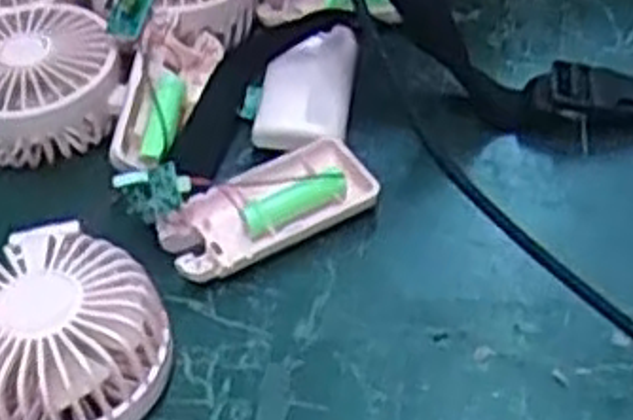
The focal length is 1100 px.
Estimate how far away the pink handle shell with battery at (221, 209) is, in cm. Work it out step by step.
Edge pixels: (174, 268), (371, 174)
True span ≈ 9.5 cm
Span in the image = √((371 - 174)² + (268 - 174)²) = 218 px
Distance = focal length · true span / span in the image = 1100 · 9.5 / 218 = 47.9 cm
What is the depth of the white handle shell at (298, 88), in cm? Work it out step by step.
Edge pixels: (349, 28), (257, 147)
True span ≈ 7.3 cm
Span in the image = √((349 - 257)² + (147 - 28)²) = 150 px
Distance = focal length · true span / span in the image = 1100 · 7.3 / 150 = 53.5 cm
